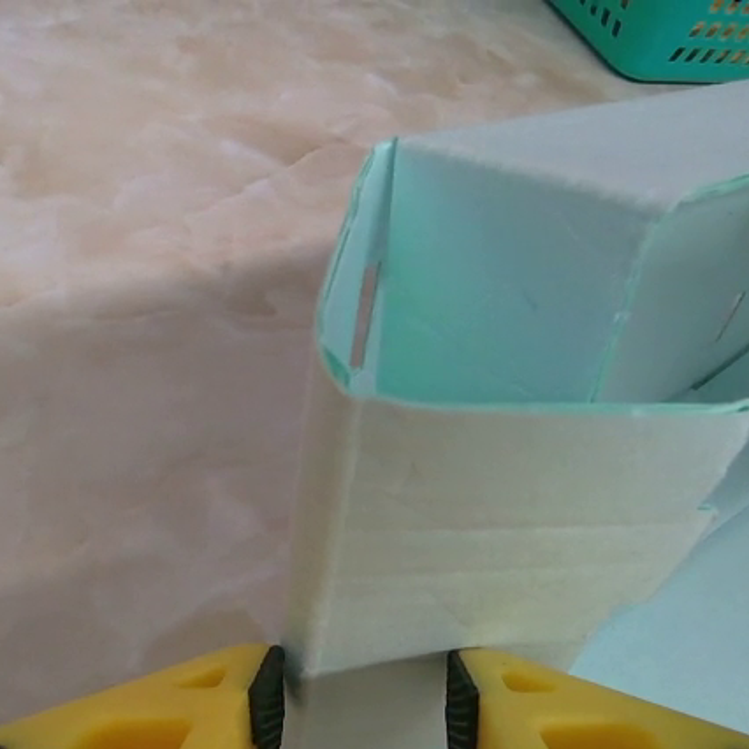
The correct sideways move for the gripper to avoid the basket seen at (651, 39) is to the left.
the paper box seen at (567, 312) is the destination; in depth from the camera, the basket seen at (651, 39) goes closer
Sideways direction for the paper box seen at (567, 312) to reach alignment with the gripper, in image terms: left.
